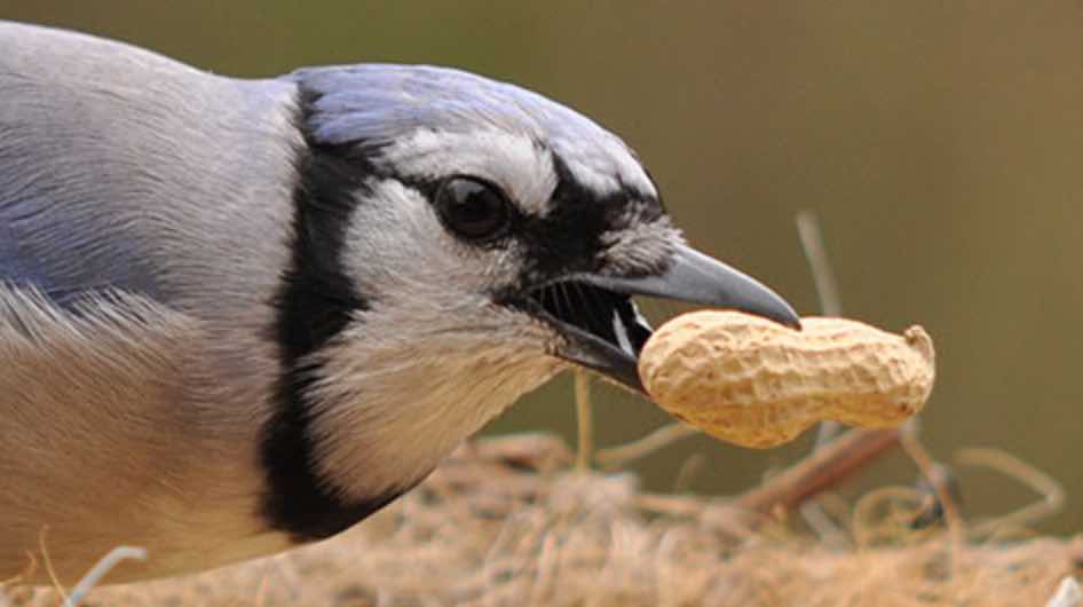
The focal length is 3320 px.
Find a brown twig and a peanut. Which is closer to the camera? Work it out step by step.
Brown twig: pixel (819, 470), depth ~ 45.8 cm
Peanut: pixel (783, 375), depth ~ 37.3 cm
Depths: 37.3 < 45.8
Closer: peanut
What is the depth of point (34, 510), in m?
0.368
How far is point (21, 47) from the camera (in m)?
0.381
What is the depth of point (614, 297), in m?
0.378
